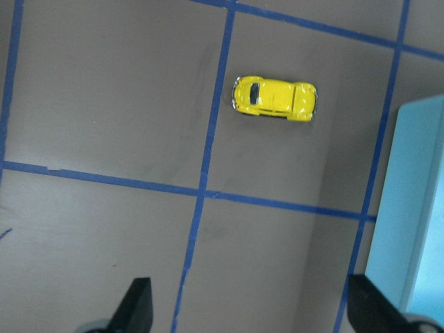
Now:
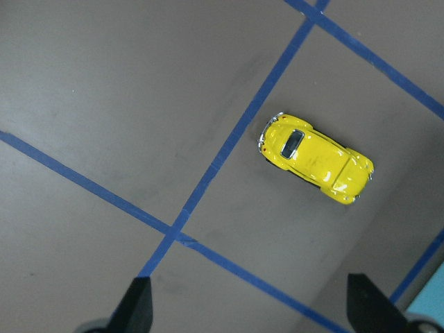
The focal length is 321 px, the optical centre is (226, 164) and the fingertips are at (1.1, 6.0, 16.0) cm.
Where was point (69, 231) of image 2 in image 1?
[129, 222]
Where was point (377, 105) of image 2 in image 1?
[299, 46]
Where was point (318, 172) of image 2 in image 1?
[279, 104]
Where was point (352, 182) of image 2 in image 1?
[305, 103]
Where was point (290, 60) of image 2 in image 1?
[229, 41]
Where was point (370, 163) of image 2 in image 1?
[311, 85]
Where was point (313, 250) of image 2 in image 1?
[302, 164]
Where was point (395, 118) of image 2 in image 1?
[315, 49]
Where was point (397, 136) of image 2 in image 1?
[321, 60]
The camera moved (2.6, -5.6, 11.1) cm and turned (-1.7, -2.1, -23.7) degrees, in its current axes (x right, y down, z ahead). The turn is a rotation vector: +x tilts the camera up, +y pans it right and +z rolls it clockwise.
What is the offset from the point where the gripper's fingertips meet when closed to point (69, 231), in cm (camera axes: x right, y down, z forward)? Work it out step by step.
Match in image 1: (129, 222)
Lens distortion: small
Without the rotation = (129, 222) rotated by (1.7, 2.1, 23.7) degrees = (129, 171)
Disparity in x = 129 - 69 = 60 px
Pixels from centre = 129 - 226 = -97 px
Depth = (focal length · move right - pixels from centre · move ahead) / disparity = (321 · 2.6 - (-97) · 11.1) / 60 = (834.6 - (-1076.7)) / 60 = 1911.3 / 60 = 31.9 cm
Right of the camera = (x - centre x) · depth / focal length = (69 - 226) · 31.9 / 321 = -15.6 cm
Down from the camera = (y - centre y) · depth / focal length = (231 - 164) · 31.9 / 321 = 6.7 cm
Offset = (right, down, depth) - fingertips = (-15.6, 6.7, 31.9) - (1.1, 6.0, 16.0) = (-16.7, 0.7, 15.9) cm
Between the fingers? no
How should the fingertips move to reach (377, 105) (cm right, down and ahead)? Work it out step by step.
Match in image 1: (299, 46)
Lens distortion: small
Without the rotation = (299, 46) rotated by (1.7, 2.1, 23.7) degrees = (356, 77)
Disparity in y = 77 - 105 = -28 px
Pixels from centre = 77 - 164 = -87 px
Depth = (focal length · move down - pixels from centre · move ahead) / disparity = (321 · (-5.6) - (-87) · 11.1) / (-28) = (-1797.6 - (-965.7)) / (-28) = -831.9 / (-28) = 29.7 cm
Right of the camera = (x - centre x) · depth / focal length = (377 - 226) · 29.7 / 321 = 14.0 cm
Down from the camera = (y - centre y) · depth / focal length = (105 - 164) · 29.7 / 321 = -5.5 cm
Offset = (right, down, depth) - fingertips = (14.0, -5.5, 29.7) - (1.1, 6.0, 16.0) = (12.9, -11.5, 13.7) cm
Between the fingers? no
